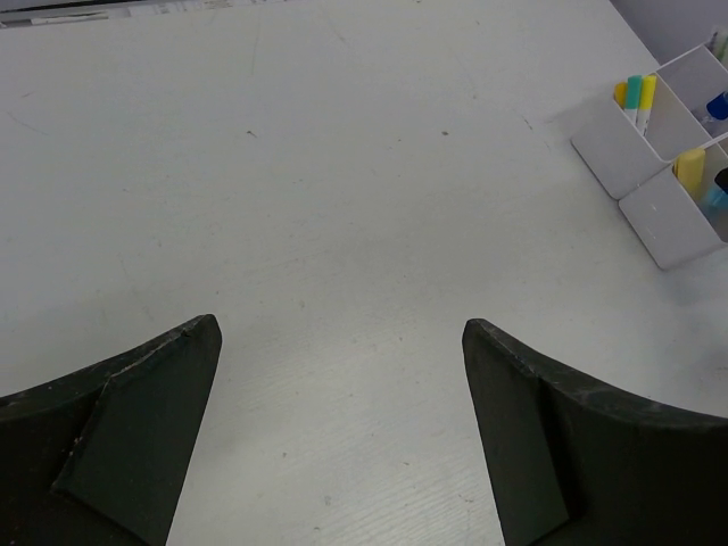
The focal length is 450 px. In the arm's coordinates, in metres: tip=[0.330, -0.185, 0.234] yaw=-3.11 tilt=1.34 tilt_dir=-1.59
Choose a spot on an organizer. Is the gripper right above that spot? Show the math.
Organizer: at (638, 160)
Where the gripper would land: (282, 419)
Gap right in the picture ≈ 0.337 m
Gap up in the picture ≈ 0.259 m
Picture right, in the arm's axes = (cos(yaw), sin(yaw)) = (cos(-3.11), sin(-3.11)) = (-1.000, -0.032)
Picture up, in the arm's axes = (-sin(yaw), cos(yaw)) = (0.032, -1.000)
Move = gap right × picture right + gap up × picture up = 0.337 × (-1.000, -0.032) + 0.259 × (0.032, -1.000) = (-0.329, -0.270) m
Target = tip + move = (0.330, -0.185) + (-0.329, -0.270) = (0.001, -0.455) m
Distance to move = √((-0.329)² + (-0.270)²) = 0.426 m
Lined up (within 0.02 m)? 0.426 ≥ 0.02, so no
